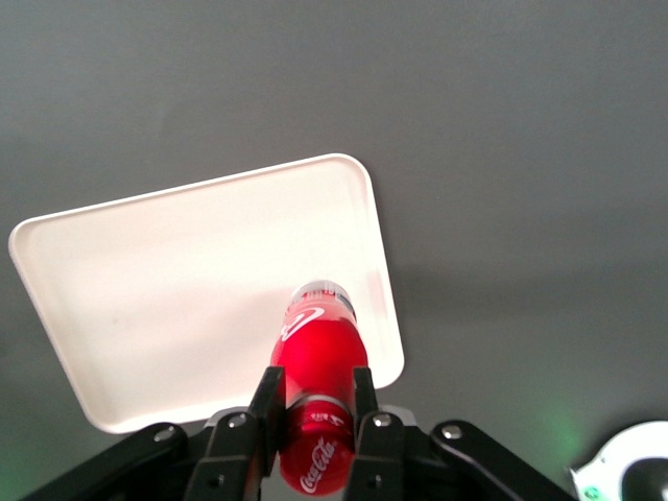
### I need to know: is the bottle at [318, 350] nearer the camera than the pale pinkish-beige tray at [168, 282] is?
yes

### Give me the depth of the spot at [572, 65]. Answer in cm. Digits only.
37.5

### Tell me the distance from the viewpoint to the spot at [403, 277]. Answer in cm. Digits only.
43.0

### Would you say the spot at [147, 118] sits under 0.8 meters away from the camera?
yes

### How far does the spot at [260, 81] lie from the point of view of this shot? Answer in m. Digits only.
0.377

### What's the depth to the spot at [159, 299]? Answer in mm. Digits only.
435

